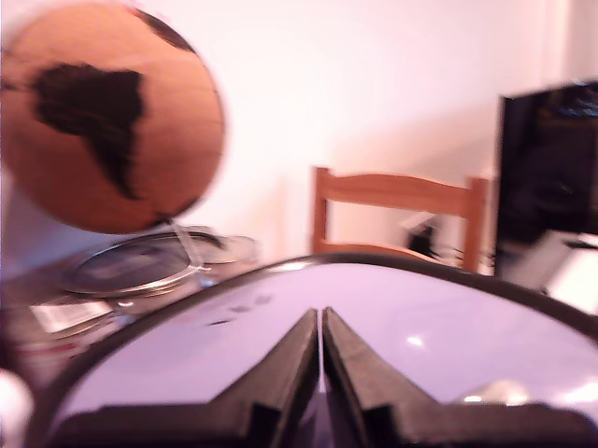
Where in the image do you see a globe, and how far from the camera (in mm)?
(112,117), 367 mm

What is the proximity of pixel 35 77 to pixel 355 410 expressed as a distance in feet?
1.32

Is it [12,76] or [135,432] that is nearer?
[135,432]

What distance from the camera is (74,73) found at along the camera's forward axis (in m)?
0.36

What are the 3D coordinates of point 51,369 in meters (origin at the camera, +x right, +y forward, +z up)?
(-0.219, 0.372, -0.129)

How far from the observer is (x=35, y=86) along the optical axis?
36.2 cm

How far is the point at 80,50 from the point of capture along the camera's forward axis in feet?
1.20

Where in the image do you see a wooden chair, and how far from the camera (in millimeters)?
(397,192), 756 millimeters

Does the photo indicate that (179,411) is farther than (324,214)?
No

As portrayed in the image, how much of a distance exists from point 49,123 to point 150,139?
0.271 ft

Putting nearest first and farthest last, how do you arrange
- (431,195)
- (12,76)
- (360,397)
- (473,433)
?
1. (473,433)
2. (360,397)
3. (12,76)
4. (431,195)

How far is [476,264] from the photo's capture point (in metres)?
0.65

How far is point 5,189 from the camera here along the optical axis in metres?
0.54

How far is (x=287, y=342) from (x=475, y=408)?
0.06 m

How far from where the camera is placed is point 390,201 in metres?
0.77

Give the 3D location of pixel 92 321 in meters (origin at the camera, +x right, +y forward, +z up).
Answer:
(-0.197, 0.399, -0.093)

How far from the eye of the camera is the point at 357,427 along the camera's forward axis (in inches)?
3.05

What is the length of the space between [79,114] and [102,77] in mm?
37

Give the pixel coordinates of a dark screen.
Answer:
(549, 174)

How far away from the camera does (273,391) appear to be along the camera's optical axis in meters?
0.08

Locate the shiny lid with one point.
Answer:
(448, 327)
